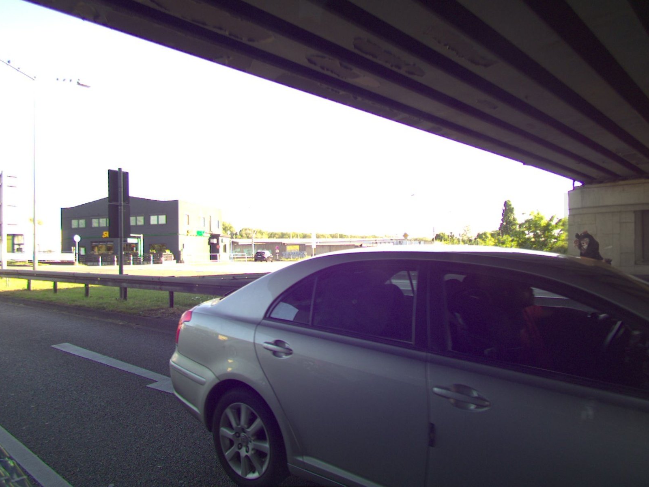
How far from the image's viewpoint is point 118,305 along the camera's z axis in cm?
933

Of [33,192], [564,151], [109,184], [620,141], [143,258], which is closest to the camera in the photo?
[109,184]

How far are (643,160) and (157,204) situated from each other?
44939 mm

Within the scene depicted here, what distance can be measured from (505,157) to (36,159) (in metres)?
21.0

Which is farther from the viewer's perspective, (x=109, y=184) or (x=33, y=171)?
(x=33, y=171)

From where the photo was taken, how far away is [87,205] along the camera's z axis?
166ft

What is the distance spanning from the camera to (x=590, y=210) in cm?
2148

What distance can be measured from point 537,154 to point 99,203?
50158mm

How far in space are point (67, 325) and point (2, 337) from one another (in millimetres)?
1200

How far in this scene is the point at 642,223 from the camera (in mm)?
20235

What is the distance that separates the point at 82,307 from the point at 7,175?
16.3 metres

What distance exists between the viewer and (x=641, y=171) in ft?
68.7

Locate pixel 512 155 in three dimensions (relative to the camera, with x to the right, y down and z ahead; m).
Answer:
(7.22, -3.31, 15.97)

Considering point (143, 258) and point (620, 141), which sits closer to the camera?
point (620, 141)

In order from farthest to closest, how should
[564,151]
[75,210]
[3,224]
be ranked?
1. [75,210]
2. [3,224]
3. [564,151]

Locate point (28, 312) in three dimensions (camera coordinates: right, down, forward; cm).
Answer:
(-748, 169, 989)

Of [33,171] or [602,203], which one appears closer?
[33,171]

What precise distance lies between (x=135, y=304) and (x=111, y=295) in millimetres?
3522

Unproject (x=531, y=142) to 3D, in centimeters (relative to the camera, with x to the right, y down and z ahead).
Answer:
(707, -337, 1421)

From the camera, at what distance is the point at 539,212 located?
49.4 meters

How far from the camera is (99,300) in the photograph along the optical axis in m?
10.4

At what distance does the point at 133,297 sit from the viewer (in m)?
11.7

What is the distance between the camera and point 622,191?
20795 mm
